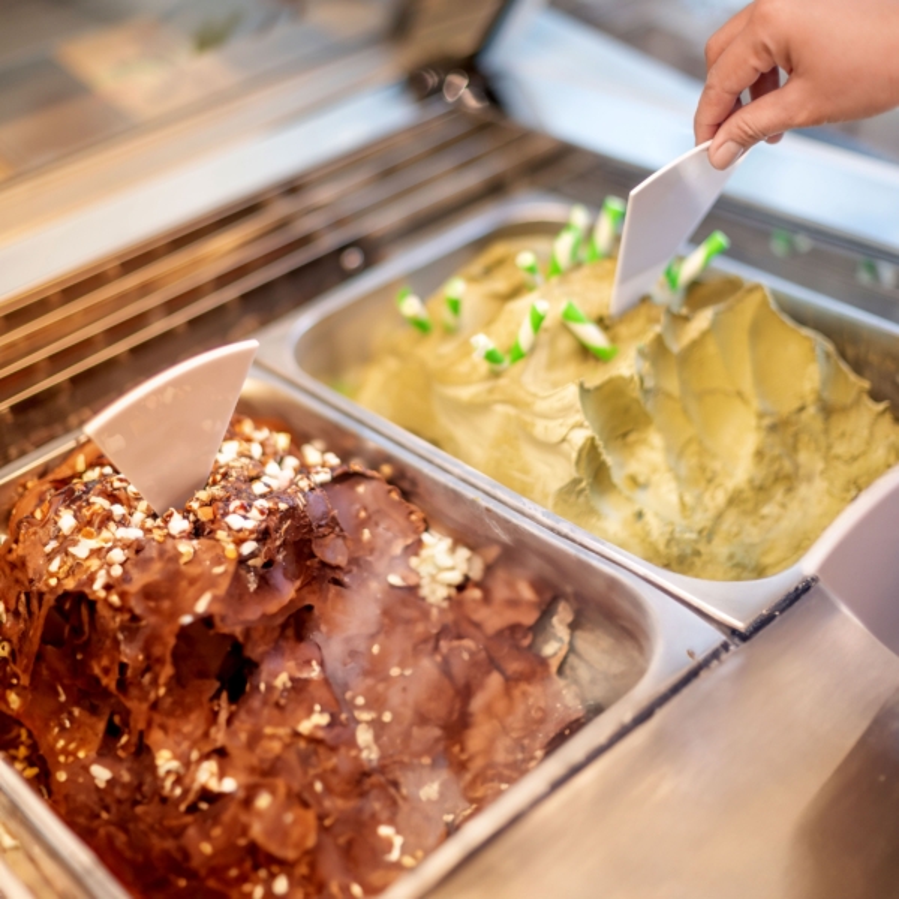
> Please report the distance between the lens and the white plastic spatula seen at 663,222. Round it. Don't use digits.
Seventy-two centimetres
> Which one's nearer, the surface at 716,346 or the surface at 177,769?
The surface at 177,769
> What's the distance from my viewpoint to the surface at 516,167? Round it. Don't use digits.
Ninety-five centimetres
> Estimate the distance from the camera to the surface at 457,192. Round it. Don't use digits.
Ninety-three centimetres
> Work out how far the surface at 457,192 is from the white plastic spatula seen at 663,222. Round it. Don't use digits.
Twenty-four centimetres
